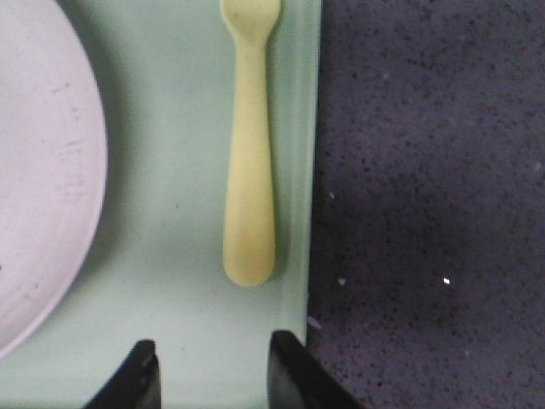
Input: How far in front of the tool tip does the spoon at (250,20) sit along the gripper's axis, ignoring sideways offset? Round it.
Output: 0.13m
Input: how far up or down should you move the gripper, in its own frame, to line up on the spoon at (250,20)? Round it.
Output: Up: 0.08m
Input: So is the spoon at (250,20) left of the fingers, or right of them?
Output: Right
